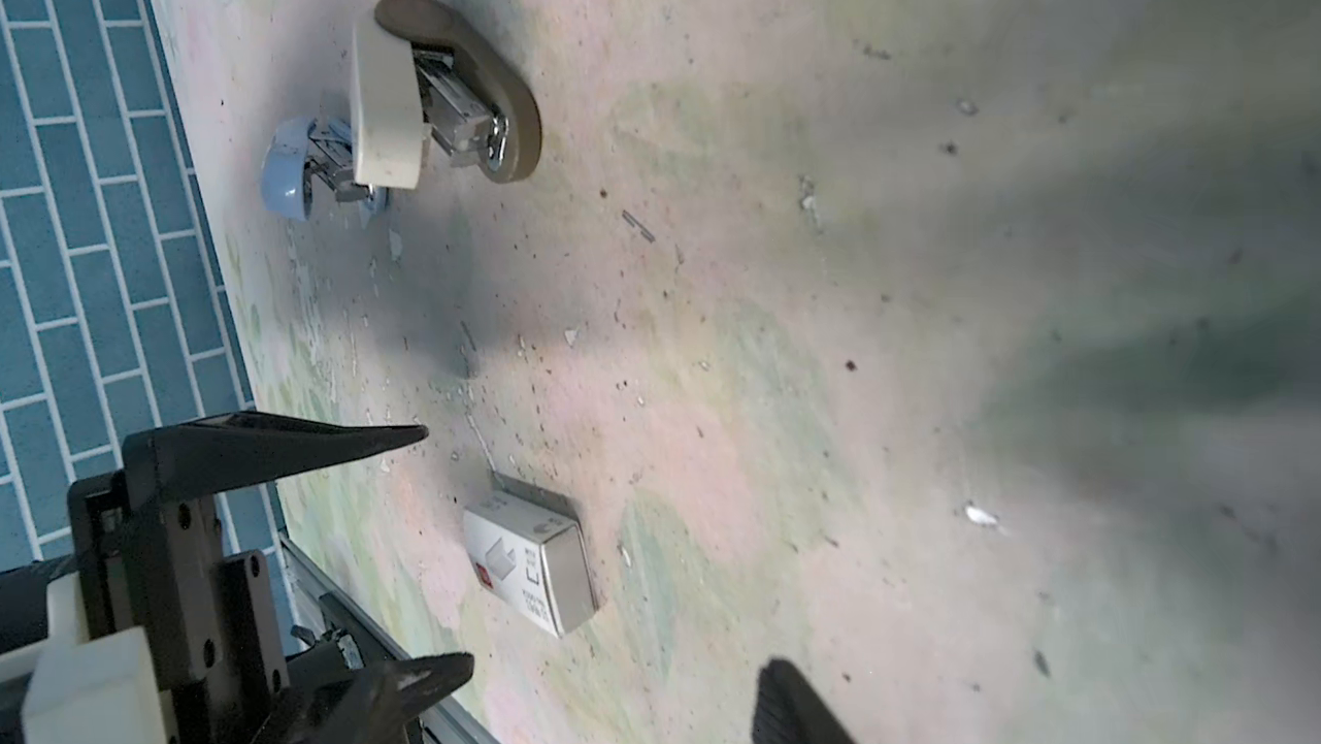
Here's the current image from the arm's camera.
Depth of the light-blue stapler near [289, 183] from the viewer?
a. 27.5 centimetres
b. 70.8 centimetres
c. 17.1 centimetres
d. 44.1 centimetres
a. 27.5 centimetres
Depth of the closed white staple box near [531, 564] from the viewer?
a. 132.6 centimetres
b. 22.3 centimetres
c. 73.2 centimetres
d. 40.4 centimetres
b. 22.3 centimetres
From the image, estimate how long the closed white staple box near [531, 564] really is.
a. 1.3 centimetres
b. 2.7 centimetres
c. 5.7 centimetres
c. 5.7 centimetres
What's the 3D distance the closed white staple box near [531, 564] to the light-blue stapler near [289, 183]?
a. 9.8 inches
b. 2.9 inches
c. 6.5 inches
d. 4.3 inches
c. 6.5 inches
